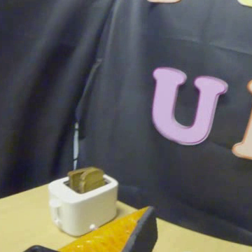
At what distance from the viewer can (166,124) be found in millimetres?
931

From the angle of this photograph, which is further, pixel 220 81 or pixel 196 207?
pixel 196 207

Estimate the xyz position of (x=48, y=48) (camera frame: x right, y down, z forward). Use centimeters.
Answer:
(-40.1, -39.4, 99.6)

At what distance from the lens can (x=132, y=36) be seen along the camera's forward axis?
0.985m

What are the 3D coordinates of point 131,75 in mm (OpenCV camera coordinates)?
(14, -250, 1005)

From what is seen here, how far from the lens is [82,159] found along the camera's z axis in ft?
4.150

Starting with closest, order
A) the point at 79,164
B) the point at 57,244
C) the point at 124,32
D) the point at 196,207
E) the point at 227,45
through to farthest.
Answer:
the point at 57,244 < the point at 227,45 < the point at 196,207 < the point at 124,32 < the point at 79,164

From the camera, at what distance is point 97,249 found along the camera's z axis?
0.099 metres

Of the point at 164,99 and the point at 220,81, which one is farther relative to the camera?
the point at 164,99

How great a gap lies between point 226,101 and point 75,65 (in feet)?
2.480

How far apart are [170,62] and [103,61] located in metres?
0.380

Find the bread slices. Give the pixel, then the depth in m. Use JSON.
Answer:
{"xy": [86, 179], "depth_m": 0.712}

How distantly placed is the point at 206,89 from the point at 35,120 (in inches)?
31.75

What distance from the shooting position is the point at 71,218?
645 mm

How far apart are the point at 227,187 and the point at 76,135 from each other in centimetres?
81.7

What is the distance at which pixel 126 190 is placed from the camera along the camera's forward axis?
1.095 m

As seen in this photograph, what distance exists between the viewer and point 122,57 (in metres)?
1.042

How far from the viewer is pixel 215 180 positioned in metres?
0.811

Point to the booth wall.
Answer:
(5,71)
